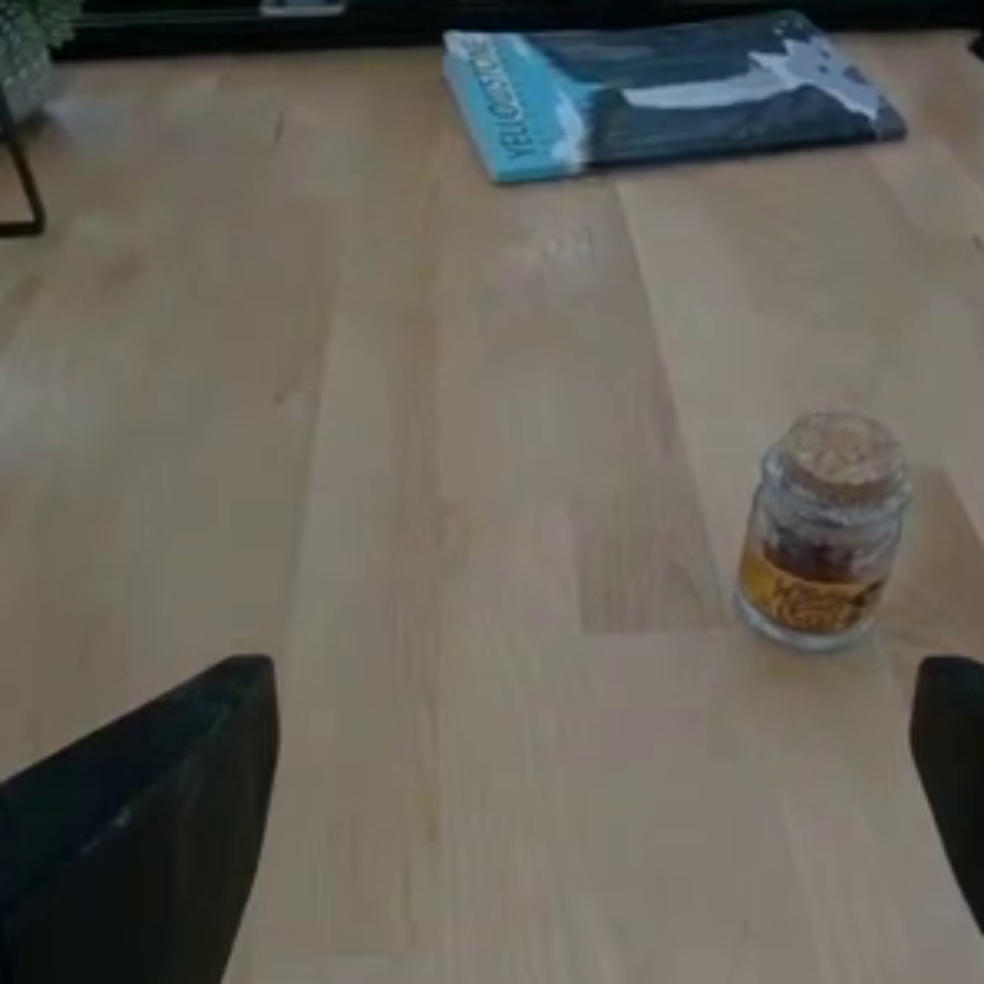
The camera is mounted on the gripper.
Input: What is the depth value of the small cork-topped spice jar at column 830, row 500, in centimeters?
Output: The depth is 27.1 cm.
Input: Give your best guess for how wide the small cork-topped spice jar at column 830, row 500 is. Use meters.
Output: Around 0.038 m, I'd say.
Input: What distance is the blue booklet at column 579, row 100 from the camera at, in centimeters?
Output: That's 55.7 cm.
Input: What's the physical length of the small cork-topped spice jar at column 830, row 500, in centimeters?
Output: It measures roughly 6.5 cm.
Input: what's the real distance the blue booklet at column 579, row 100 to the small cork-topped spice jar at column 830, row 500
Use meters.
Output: Somewhere around 0.361 m.
